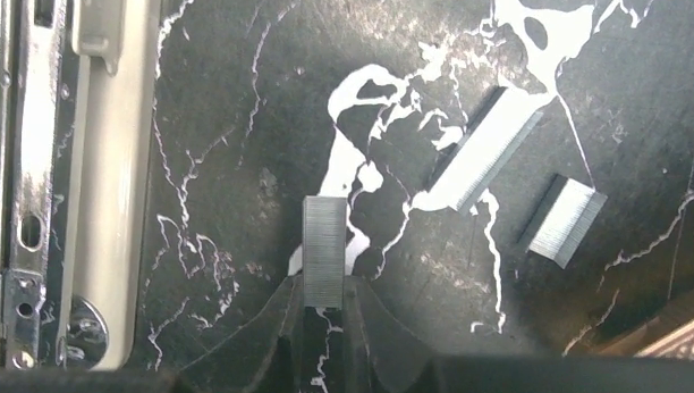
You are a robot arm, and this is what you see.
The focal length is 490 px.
From where the picture was taken, the surface at (206, 101) is about 14.0 cm away.
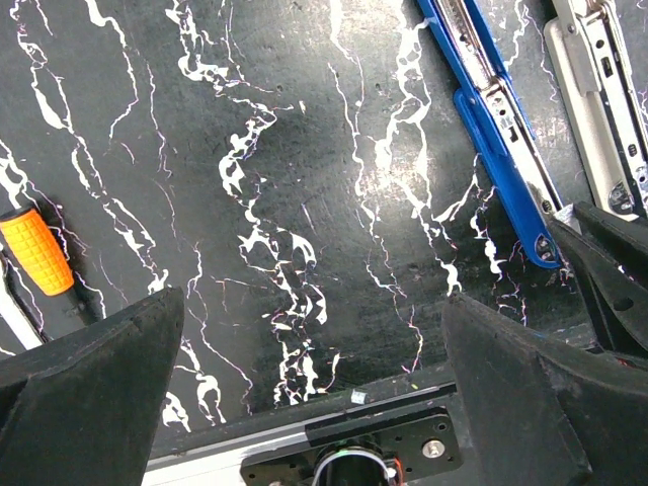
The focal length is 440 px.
From where the picture was taken, the surface at (178, 382) is about 36.8 cm away.
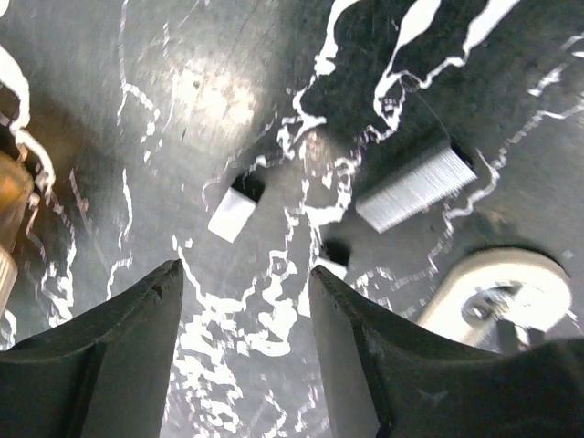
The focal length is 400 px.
From where the picture was taken, the surface at (442, 92) is about 11.6 cm away.
